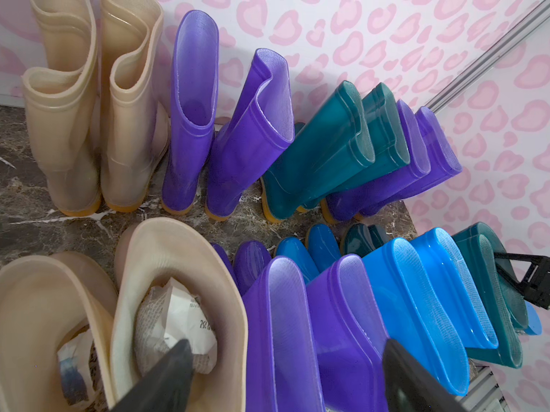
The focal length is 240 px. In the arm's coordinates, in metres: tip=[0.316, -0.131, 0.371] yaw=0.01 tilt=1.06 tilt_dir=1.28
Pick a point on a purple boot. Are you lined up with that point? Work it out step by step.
Purple boot: pixel (252, 141)
Spot straight below the gripper: (205, 356)
Error right in the image ≈ 0.016 m
Error up in the image ≈ 0.222 m
Image right, in the arm's axes = (cos(yaw), sin(yaw)) = (cos(0.01), sin(0.01)) = (1.000, 0.010)
Image up, in the arm's axes = (-sin(yaw), cos(yaw)) = (-0.010, 1.000)
Move = error right · image right + error up · image up = 0.016 · (1.000, 0.010) + 0.222 · (-0.010, 1.000) = (0.014, 0.222) m
New position = tip + move = (0.316, -0.131) + (0.014, 0.222) = (0.330, 0.091) m
Length of the move = √(0.014² + 0.222²) = 0.222 m
Lined up (within 0.02 m)? 0.222 ≥ 0.02, so no
